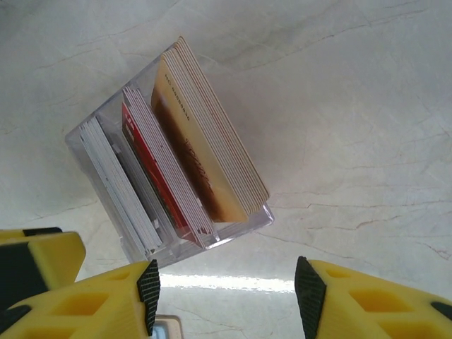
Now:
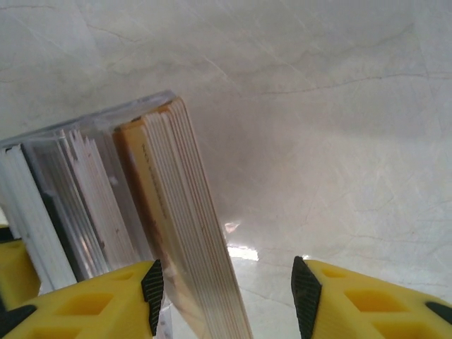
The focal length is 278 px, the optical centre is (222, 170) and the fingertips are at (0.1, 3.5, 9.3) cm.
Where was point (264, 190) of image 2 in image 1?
[264, 143]
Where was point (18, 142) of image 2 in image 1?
[93, 115]
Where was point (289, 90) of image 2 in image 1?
[265, 62]
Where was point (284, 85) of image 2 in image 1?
[261, 59]
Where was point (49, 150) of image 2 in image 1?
[112, 116]
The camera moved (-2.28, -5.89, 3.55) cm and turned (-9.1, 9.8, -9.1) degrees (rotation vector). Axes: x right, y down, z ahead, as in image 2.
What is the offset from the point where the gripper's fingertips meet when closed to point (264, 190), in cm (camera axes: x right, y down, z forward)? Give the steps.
Same point in image 1: (264, 143)
Lens distortion: small
Without the rotation = (264, 143) rotated by (9.1, -9.8, 9.1) degrees = (224, 101)
Disparity in y = 101 - 190 = -89 px
Pixels from centre = 101 - 170 = -69 px
Depth = (focal length × move down - pixels from centre × move ahead) / disparity = (278 × (-5.89) - (-69) × 3.55) / (-89) = (-1637.42 - (-244.95)) / (-89) = -1392.47 / (-89) = 15.6 cm
Right of the camera = (x - centre x) × depth / focal length = (264 - 222) × 15.6 / 278 = 2.4 cm
Down from the camera = (y - centre y) × depth / focal length = (190 - 170) × 15.6 / 278 = 1.1 cm
From the fingertips = (right, down, depth) - fingertips = (2.4, 1.1, 15.6) - (0.1, 3.5, 9.3) = (2.3, -2.4, 6.3) cm
Between the fingers? no
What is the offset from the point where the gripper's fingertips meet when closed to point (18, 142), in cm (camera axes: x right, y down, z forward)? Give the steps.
Same point in image 1: (93, 115)
Lens distortion: small
Without the rotation = (93, 115) rotated by (9.1, -9.8, 9.1) degrees = (37, 31)
Disparity in y = 31 - 142 = -111 px
Pixels from centre = 31 - 170 = -139 px
Depth = (focal length × move down - pixels from centre × move ahead) / disparity = (278 × (-5.89) - (-139) × 3.55) / (-111) = (-1637.42 - (-493.45)) / (-111) = -1143.97 / (-111) = 10.3 cm
Right of the camera = (x - centre x) × depth / focal length = (18 - 222) × 10.3 / 278 = -7.6 cm
Down from the camera = (y - centre y) × depth / focal length = (142 - 170) × 10.3 / 278 = -1.0 cm
From the fingertips = (right, down, depth) - fingertips = (-7.6, -1.0, 10.3) - (0.1, 3.5, 9.3) = (-7.7, -4.5, 1.0) cm
Between the fingers? no
